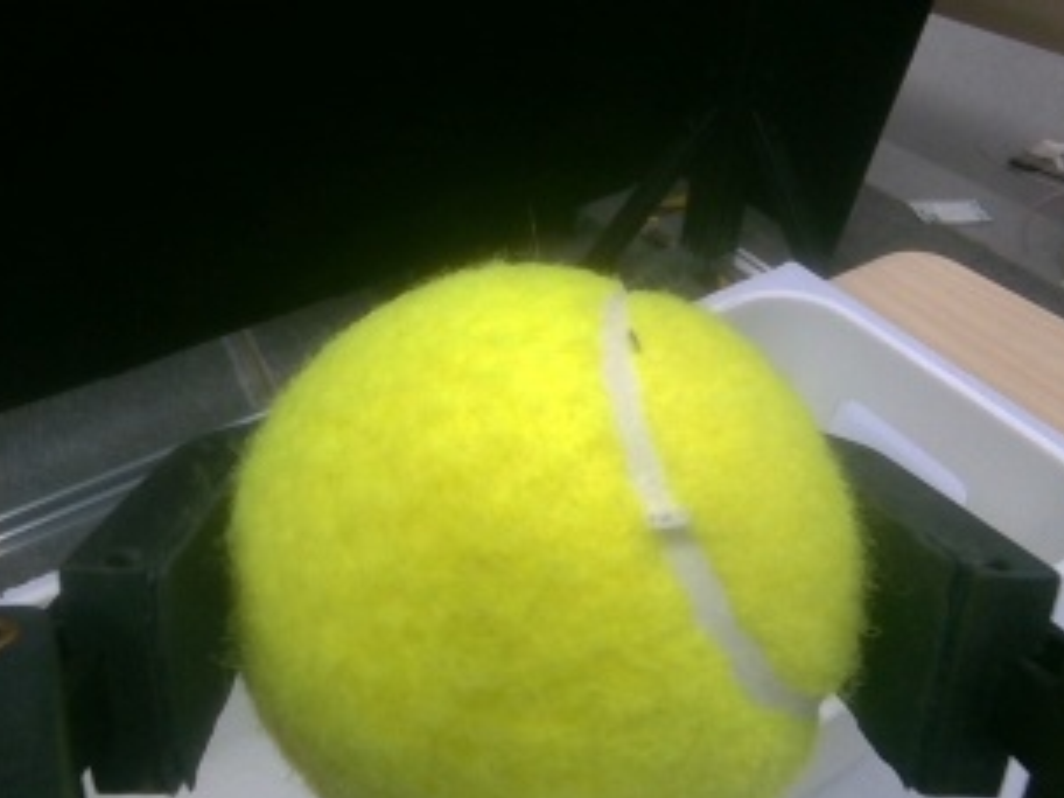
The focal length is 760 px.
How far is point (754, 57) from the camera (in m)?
1.169
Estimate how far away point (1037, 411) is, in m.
0.327
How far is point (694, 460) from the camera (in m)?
0.063
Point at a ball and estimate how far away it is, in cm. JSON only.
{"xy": [533, 561], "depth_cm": 6.0}
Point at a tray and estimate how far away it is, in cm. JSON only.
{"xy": [1002, 435], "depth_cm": 17.1}
